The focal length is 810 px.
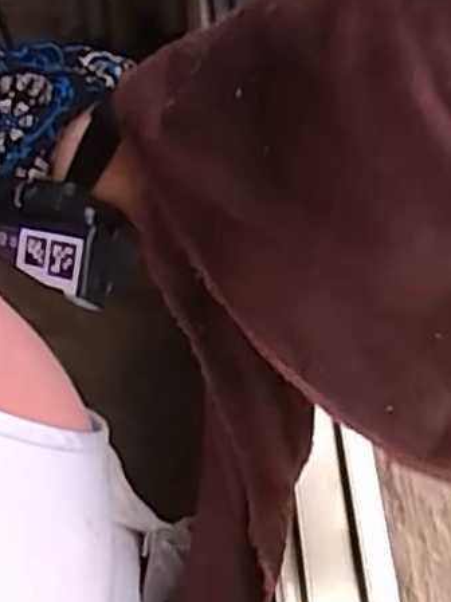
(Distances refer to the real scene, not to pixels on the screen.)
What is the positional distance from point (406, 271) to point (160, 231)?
10.6 cm

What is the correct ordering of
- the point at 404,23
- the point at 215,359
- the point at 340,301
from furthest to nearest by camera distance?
the point at 215,359 → the point at 340,301 → the point at 404,23

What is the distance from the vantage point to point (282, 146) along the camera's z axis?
252 mm

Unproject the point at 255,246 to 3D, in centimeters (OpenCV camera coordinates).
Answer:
(1.0, -2.0, 28.5)

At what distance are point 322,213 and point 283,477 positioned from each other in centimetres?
16.1

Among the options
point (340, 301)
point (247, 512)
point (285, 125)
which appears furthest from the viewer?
point (247, 512)

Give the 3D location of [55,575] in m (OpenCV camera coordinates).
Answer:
(-0.055, 0.087, 0.265)

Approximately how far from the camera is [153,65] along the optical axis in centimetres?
32.0

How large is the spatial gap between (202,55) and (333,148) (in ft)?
0.283

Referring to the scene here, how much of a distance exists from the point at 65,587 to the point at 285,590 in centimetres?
17.3

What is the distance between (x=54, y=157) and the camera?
353 mm

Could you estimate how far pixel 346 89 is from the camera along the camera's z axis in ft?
0.739

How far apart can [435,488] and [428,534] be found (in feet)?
0.081

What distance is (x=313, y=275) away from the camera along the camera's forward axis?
0.918 feet

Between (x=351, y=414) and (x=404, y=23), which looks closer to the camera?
(x=404, y=23)

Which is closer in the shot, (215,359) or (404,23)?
(404,23)

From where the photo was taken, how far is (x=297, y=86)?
241 mm

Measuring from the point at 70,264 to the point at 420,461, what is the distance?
15.6cm

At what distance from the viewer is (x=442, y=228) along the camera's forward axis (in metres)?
0.248

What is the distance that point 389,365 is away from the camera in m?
0.308

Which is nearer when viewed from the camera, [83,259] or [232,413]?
[83,259]

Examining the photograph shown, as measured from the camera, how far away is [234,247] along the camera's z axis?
0.958ft

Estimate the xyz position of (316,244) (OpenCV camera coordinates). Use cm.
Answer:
(2.9, -1.9, 26.7)
